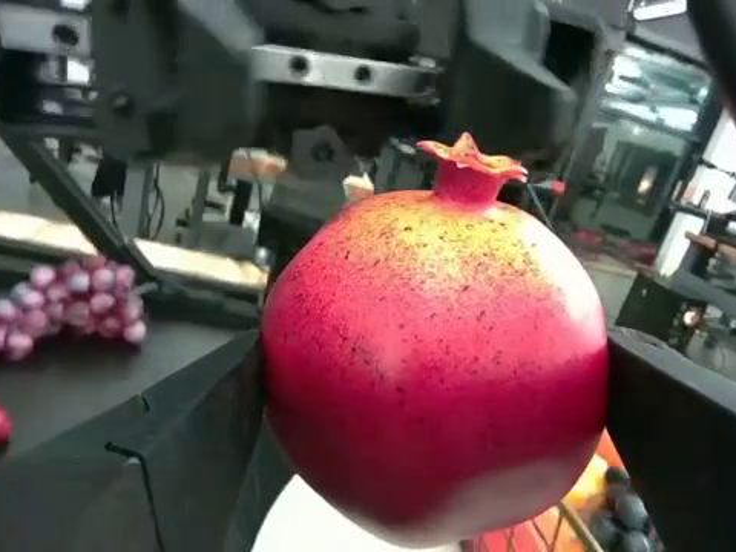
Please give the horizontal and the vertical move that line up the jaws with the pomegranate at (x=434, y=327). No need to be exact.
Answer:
4 mm left and 17 mm up, then it's aligned.
